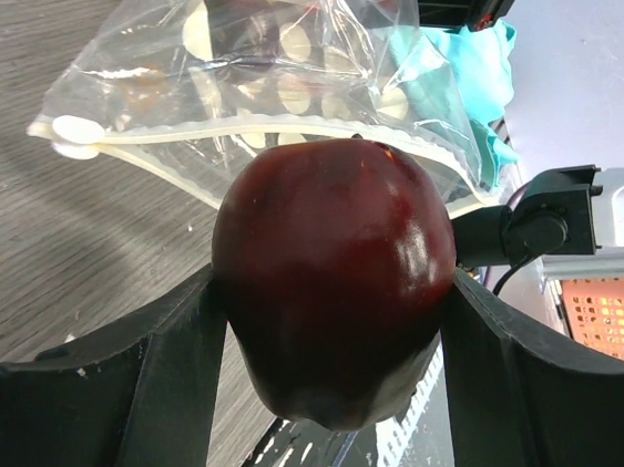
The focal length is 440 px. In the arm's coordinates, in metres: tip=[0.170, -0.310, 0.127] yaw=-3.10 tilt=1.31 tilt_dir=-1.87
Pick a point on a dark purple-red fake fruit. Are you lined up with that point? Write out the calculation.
Dark purple-red fake fruit: at (333, 256)
Going straight down, the gripper lands at: (159, 294)
Offset right in the picture ≈ -0.034 m (as if seen from straight overhead; perspective puts the point's pixel right of the landing spot)
Offset up in the picture ≈ -0.003 m
Picture right, in the arm's axes = (cos(yaw), sin(yaw)) = (cos(-3.10), sin(-3.10)) = (-0.999, -0.042)
Picture up, in the arm's axes = (-sin(yaw), cos(yaw)) = (0.042, -0.999)
Move = offset right × picture right + offset up × picture up = -0.034 × (-0.999, -0.042) + (-0.003) × (0.042, -0.999) = (0.034, 0.004) m
New position = tip + move = (0.170, -0.310) + (0.034, 0.004) = (0.204, -0.306) m
Length of the move = √(0.034² + 0.004²) = 0.034 m
Lined up (within 0.02 m)? 0.034 ≥ 0.02, so no
